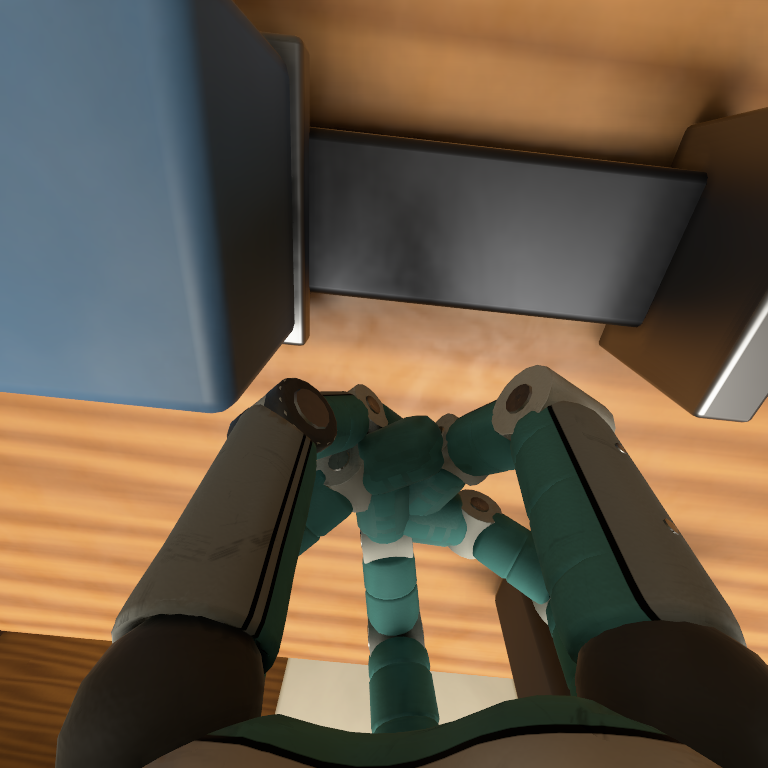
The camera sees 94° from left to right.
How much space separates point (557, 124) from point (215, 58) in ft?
0.501

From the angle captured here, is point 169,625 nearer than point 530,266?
Yes

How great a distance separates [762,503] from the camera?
0.268 m

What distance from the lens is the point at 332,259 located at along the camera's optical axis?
0.170 meters

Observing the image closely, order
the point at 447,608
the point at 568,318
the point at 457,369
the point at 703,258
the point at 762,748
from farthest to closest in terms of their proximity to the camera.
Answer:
the point at 447,608 > the point at 457,369 > the point at 568,318 > the point at 703,258 > the point at 762,748

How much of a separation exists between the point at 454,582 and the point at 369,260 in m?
0.297

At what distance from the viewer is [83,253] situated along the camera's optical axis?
0.088 m

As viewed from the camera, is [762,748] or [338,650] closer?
[762,748]

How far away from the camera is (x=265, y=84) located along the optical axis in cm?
11.0

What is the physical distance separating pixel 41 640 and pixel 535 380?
8.545 ft

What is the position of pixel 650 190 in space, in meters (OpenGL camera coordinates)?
(0.114, 0.083, -0.152)

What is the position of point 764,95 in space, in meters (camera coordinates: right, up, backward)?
(0.168, 0.128, -0.157)

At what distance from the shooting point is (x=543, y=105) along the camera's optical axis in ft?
0.531

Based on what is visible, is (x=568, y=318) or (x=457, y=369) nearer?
(x=568, y=318)

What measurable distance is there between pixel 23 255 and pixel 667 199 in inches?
8.93

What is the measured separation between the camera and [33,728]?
1.420m

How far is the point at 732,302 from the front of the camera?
0.436 ft

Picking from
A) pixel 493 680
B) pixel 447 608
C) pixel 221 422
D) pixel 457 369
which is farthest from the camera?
pixel 493 680

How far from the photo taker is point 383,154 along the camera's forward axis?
0.149 meters

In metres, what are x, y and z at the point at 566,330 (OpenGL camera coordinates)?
(0.108, 0.032, -0.211)

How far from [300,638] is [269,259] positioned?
410 millimetres

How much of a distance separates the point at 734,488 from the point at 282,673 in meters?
2.029

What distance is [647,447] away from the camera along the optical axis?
0.248m
